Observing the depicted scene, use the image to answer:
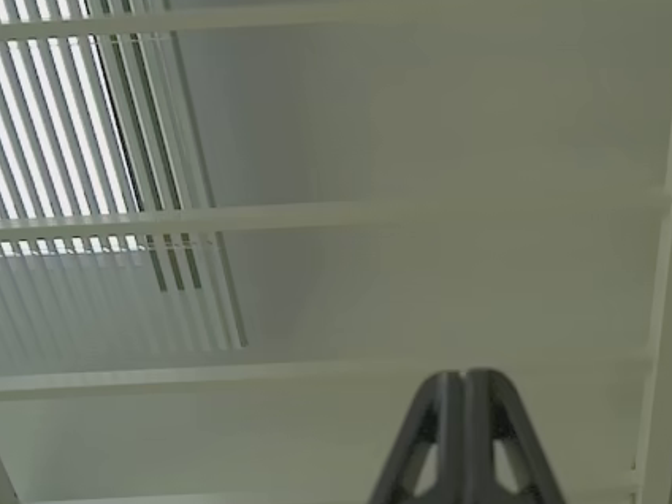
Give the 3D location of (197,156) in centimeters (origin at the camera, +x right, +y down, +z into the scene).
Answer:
(-15.4, -10.8, 93.4)

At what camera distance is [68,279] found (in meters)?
1.08

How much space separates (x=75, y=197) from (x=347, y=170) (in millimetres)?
339

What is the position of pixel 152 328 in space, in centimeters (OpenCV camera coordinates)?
(-24.7, 10.9, 110.6)

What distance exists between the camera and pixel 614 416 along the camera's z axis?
3.280 feet

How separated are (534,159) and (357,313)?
12.95 inches

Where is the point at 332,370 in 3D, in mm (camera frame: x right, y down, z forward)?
(-2, 138, 899)

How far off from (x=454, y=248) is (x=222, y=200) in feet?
1.05

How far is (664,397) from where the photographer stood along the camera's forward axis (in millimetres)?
859

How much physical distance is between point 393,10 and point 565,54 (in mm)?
334

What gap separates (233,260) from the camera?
1.10 m

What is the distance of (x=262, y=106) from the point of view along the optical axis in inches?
40.77

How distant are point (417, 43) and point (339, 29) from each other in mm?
96

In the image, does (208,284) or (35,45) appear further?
(208,284)

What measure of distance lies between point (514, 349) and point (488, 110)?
34.8 centimetres

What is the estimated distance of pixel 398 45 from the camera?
0.98m

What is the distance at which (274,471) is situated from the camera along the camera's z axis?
41.36 inches

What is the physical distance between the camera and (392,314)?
3.654 feet

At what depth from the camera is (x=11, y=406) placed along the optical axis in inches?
44.42

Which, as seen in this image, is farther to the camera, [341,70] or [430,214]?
[341,70]

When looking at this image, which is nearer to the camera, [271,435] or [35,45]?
[35,45]
